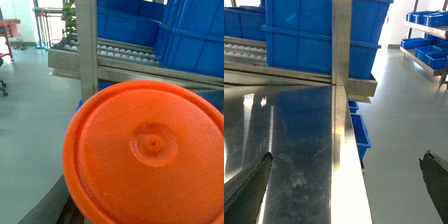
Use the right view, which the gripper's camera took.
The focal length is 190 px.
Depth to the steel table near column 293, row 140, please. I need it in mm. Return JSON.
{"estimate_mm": 444}

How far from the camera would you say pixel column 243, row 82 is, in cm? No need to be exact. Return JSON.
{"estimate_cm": 76}

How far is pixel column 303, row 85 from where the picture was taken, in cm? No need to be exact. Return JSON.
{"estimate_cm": 77}

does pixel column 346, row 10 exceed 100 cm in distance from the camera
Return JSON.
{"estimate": false}

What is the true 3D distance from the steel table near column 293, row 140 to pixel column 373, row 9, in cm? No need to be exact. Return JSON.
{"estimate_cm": 57}

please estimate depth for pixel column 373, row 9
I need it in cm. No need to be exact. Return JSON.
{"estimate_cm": 70}

